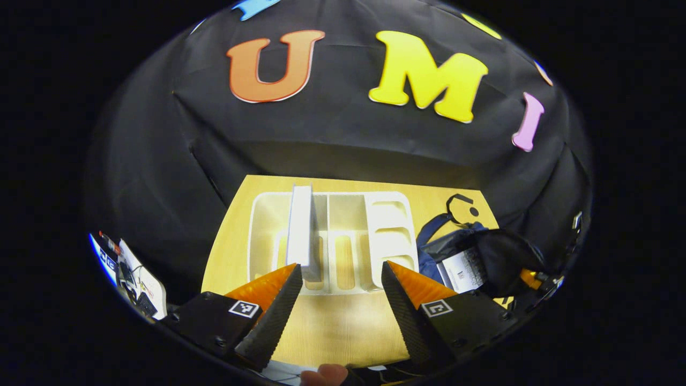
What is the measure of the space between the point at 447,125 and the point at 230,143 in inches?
29.92

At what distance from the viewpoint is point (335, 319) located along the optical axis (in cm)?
30.5

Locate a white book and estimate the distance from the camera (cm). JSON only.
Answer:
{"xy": [461, 267], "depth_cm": 35.0}

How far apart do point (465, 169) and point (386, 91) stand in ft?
1.451

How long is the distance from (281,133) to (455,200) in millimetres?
701

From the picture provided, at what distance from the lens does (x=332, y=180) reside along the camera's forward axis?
65.0cm

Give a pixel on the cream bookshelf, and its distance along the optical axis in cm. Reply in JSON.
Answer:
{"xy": [375, 215], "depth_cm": 34.0}

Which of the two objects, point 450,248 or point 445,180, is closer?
point 450,248

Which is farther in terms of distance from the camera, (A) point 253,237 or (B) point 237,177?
(B) point 237,177

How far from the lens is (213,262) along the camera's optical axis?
36.6 centimetres

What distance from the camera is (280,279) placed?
0.356 feet

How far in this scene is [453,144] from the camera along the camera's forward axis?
0.457 metres

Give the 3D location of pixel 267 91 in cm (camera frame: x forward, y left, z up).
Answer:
(37.3, 21.9, 34.3)

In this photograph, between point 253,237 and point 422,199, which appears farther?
point 422,199

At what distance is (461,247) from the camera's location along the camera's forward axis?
40.2 centimetres

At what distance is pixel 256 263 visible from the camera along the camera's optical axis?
29.8cm

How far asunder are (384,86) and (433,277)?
59.5 cm

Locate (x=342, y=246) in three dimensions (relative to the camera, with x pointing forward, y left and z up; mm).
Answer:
(445, 0, -162)

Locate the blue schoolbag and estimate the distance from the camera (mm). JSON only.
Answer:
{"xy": [429, 251], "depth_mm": 405}

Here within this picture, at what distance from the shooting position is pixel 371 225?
0.324 meters

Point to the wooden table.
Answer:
(332, 332)
